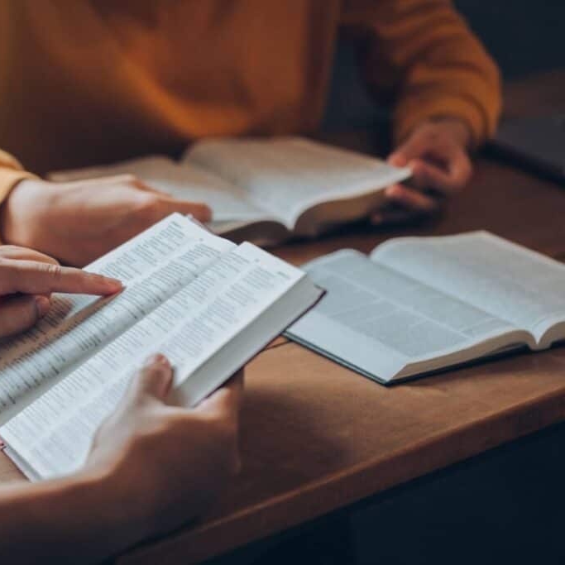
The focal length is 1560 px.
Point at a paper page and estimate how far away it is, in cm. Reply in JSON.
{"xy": [157, 332], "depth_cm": 91.3}
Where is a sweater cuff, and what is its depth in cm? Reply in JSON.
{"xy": [443, 111], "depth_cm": 143.5}
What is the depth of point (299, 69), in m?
1.521
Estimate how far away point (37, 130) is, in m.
1.431
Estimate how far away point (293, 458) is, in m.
0.899
